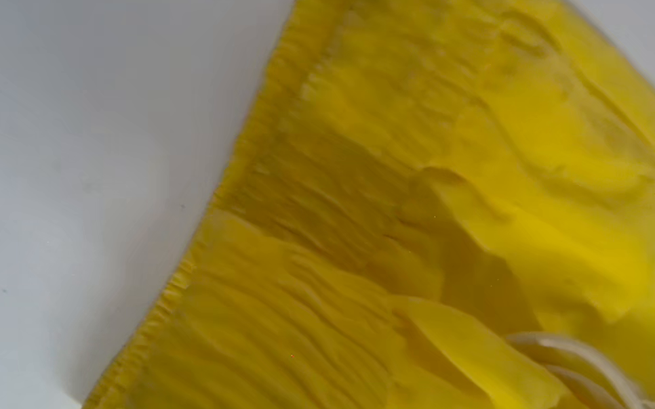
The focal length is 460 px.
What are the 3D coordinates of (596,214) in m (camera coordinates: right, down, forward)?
(0.108, 0.005, 0.194)

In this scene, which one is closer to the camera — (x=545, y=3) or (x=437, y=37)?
(x=437, y=37)

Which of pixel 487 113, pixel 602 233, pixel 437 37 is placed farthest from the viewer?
pixel 602 233

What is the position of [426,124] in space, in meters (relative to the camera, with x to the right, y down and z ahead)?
(0.032, -0.024, 0.156)

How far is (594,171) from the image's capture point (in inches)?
7.63

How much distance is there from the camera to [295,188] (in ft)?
0.452

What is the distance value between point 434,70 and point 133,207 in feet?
0.342

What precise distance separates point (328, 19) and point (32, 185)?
0.102 m

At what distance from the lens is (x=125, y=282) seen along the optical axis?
0.448 feet

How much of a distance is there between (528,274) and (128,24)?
0.544 feet

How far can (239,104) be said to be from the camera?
0.491 feet

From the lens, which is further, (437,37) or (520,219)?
(520,219)

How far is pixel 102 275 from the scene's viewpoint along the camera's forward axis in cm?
13.4

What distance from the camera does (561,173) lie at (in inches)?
7.42

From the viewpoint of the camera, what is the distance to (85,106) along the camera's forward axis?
132 millimetres

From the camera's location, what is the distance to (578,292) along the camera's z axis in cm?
19.7

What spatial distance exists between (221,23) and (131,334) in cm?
9.6
